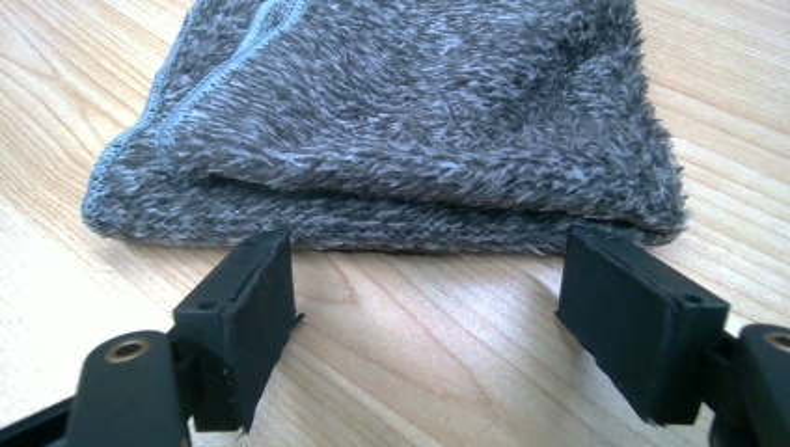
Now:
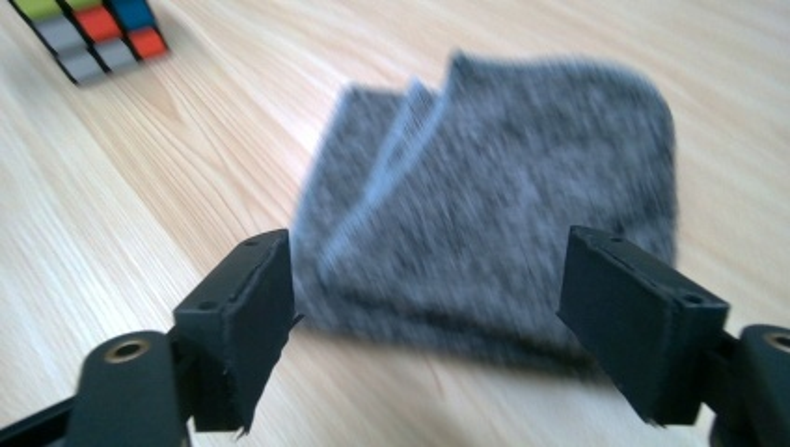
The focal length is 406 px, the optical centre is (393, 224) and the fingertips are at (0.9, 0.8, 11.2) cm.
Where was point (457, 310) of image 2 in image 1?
[355, 177]
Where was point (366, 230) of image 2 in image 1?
[223, 97]
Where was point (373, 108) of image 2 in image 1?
out of view
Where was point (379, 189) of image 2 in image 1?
[247, 55]
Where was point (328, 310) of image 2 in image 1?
[180, 210]
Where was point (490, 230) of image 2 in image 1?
[400, 82]
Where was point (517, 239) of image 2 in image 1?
[436, 88]
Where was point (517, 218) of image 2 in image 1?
[434, 67]
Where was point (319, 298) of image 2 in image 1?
[165, 196]
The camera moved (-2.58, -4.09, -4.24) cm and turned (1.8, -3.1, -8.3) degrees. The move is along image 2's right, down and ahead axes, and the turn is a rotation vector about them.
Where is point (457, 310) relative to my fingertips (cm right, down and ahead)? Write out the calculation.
Same point in image 1: (355, 177)
Lens distortion: small
With the camera's turn undone = (355, 177) rotated by (-1.8, 3.1, 8.3) degrees = (383, 187)
Parallax in y = 187 − 310 = -123 px
Pixels from centre = 187 − 224 = -37 px
Depth = (focal length × move down − pixels from centre × move ahead) ÷ parallax = (406 × (-4.09) − (-37) × (-4.24)) ÷ (-123) = (-1660.54 − 156.88) ÷ (-123) = -1817.42 ÷ (-123) = 14.8 cm
Right of the camera = (x − centre x) × depth ÷ focal length = (457 − 393) × 14.8 ÷ 406 = 2.3 cm
Down from the camera = (y − centre y) × depth ÷ focal length = (310 − 224) × 14.8 ÷ 406 = 3.1 cm
From the fingertips = (right, down, depth) − fingertips = (2.3, 3.1, 14.8) − (0.9, 0.8, 11.2) = (1.4, 2.3, 3.6) cm
Between the fingers? no
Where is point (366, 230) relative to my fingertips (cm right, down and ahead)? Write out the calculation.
Same point in image 1: (223, 97)
Lens distortion: small
With the camera's turn undone = (223, 97) rotated by (-1.8, 3.1, 8.3) degrees = (268, 92)
Parallax in y = 92 − 230 = -138 px
Pixels from centre = 92 − 224 = -132 px
Depth = (focal length × move down − pixels from centre × move ahead) ÷ parallax = (406 × (-4.09) − (-132) × (-4.24)) ÷ (-138) = (-1660.54 − 559.68) ÷ (-138) = -2220.22 ÷ (-138) = 16.1 cm
Right of the camera = (x − centre x) × depth ÷ focal length = (366 − 393) × 16.1 ÷ 406 = -1.1 cm
Down from the camera = (y − centre y) × depth ÷ focal length = (230 − 224) × 16.1 ÷ 406 = 0.2 cm
From the fingertips = (right, down, depth) − fingertips = (-1.1, 0.2, 16.1) − (0.9, 0.8, 11.2) = (-2.0, -0.6, 4.9) cm
Between the fingers? no
